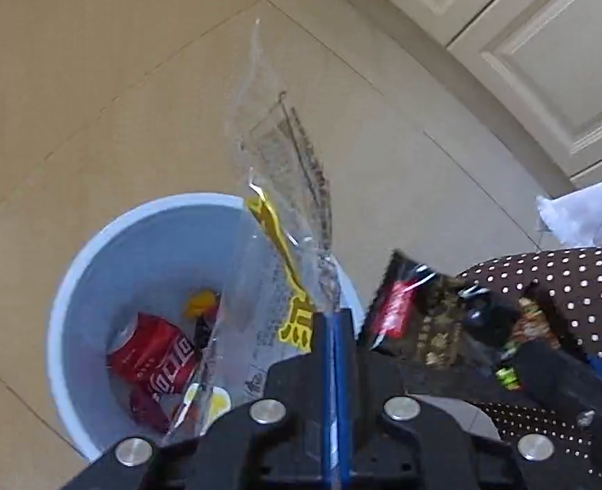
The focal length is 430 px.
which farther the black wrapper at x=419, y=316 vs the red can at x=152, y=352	the red can
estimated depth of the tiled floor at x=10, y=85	0.51 meters
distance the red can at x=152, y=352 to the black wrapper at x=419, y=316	0.39 meters
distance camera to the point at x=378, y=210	0.70 meters
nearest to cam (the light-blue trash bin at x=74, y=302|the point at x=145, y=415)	the light-blue trash bin at x=74, y=302
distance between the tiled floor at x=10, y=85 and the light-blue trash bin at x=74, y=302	0.46 meters
